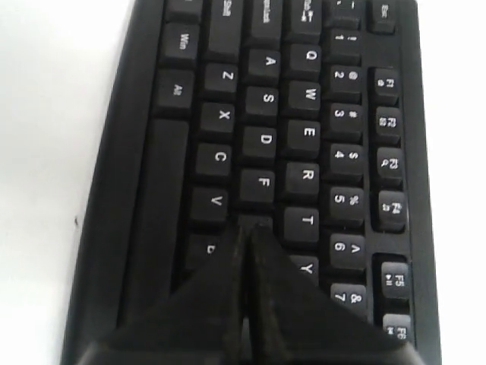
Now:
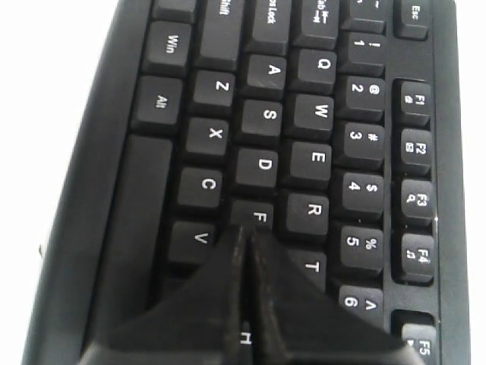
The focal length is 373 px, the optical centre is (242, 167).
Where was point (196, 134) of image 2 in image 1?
[208, 115]
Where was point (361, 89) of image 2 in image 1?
[342, 75]
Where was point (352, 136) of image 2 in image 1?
[336, 114]
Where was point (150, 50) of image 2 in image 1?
[165, 47]
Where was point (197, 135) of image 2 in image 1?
[209, 116]
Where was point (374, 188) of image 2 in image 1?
[356, 155]
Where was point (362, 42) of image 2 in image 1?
[342, 37]
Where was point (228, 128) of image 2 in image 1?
[234, 111]
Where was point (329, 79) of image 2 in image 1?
[315, 68]
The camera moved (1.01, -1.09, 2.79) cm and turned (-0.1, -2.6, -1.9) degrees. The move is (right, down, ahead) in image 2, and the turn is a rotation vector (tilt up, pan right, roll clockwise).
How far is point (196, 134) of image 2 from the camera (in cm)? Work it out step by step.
In image 1: (208, 115)
Lens distortion: small
With the camera's turn undone = (208, 115) rotated by (0.1, 2.6, 1.9) degrees = (227, 114)
Parallax in x = 227 - 196 = 31 px
Pixels from centre = 227 - 242 = -15 px
Depth = (focal length * move right - pixels from centre * move ahead) / parallax = (373 * 1.01 - (-15) * 2.79) / 31 = (376.73 - (-41.85)) / 31 = 418.58 / 31 = 13.5 cm
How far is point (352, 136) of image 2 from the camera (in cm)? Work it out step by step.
In image 1: (336, 114)
Lens distortion: small
With the camera's turn undone = (336, 114) rotated by (0.1, 2.6, 1.9) degrees = (356, 116)
Parallax in y = 116 - 136 = -20 px
Pixels from centre = 116 - 167 = -51 px
Depth = (focal length * move down - pixels from centre * move ahead) / parallax = (373 * (-1.09) - (-51) * 2.79) / (-20) = (-406.57 - (-142.29)) / (-20) = -264.28 / (-20) = 13.2 cm
